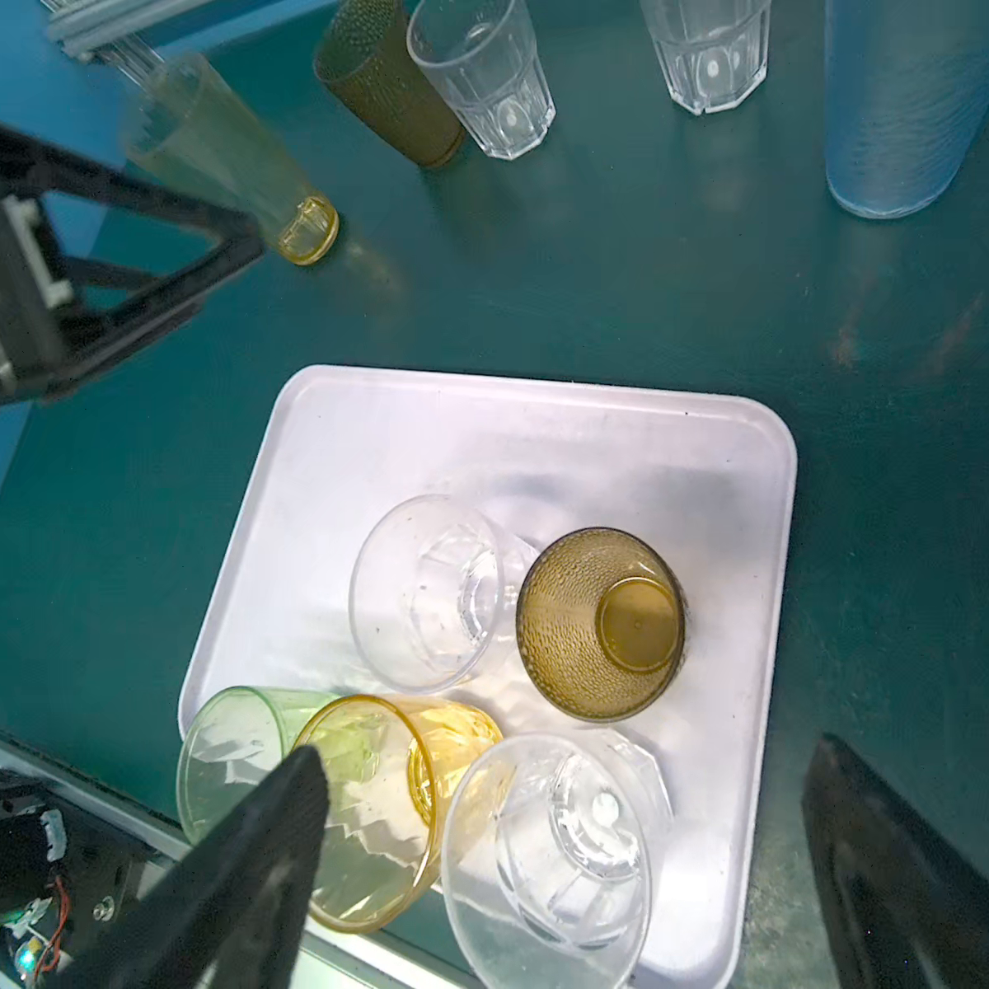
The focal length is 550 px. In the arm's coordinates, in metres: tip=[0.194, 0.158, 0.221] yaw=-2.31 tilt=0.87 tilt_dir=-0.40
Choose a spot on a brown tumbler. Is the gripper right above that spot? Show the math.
Brown tumbler: pixel (369, 73)
Where the gripper would land: (704, 695)
Error right in the picture ≈ -0.175 m
Error up in the picture ≈ 0.371 m
Picture right, in the arm's axes = (cos(yaw), sin(yaw)) = (cos(-2.31), sin(-2.31)) = (-0.674, -0.739)
Picture up, in the arm's axes = (-sin(yaw), cos(yaw)) = (0.739, -0.674)
Move = error right × picture right + error up × picture up = -0.175 × (-0.674, -0.739) + 0.371 × (0.739, -0.674) = (0.392, -0.121) m
Goal = tip + move = (0.194, 0.158) + (0.392, -0.121) = (0.586, 0.037) m
Distance to move = √(0.392² + (-0.121)²) = 0.410 m
Lined up (within 0.02 m)? 0.410 ≥ 0.02, so no
